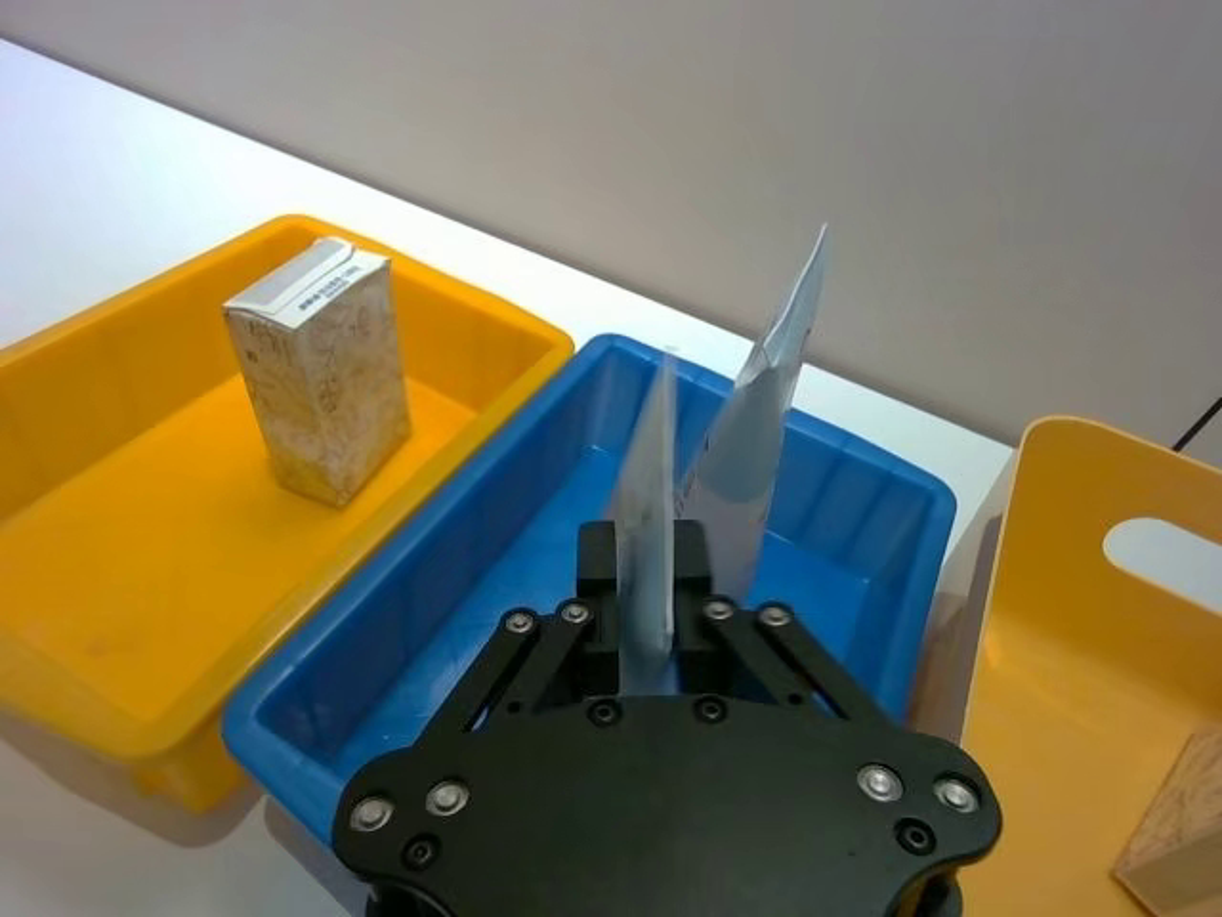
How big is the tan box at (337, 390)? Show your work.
True size ≈ 10.5 cm
Endpoints: (296, 256), (366, 481)
Size in the image = √((366 - 296)² + (481 - 256)²) = 236 px
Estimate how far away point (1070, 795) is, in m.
0.302
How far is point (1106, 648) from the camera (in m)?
0.337
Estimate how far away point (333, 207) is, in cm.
52.1
